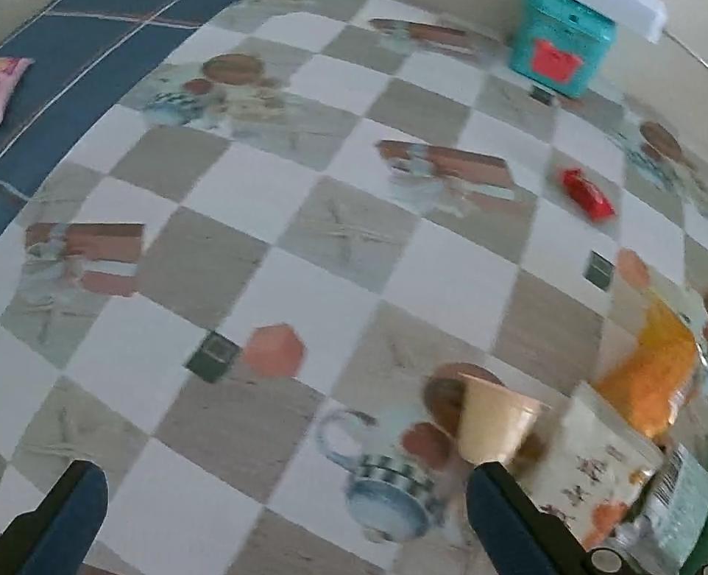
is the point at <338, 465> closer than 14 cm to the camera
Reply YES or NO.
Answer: NO
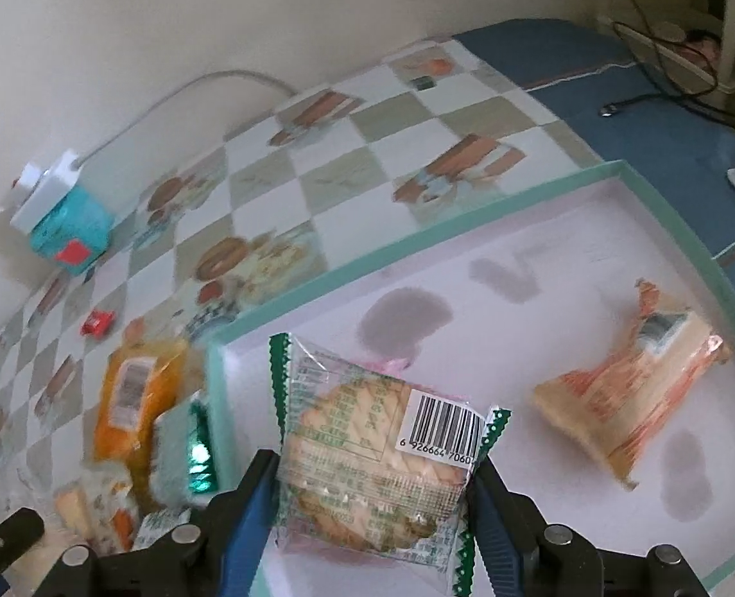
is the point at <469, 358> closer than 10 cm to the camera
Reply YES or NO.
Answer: NO
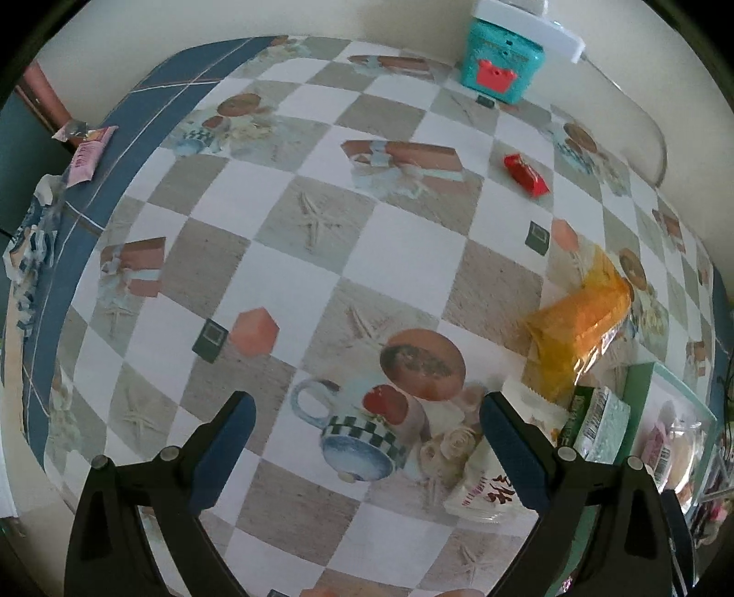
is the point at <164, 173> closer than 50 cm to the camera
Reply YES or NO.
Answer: YES
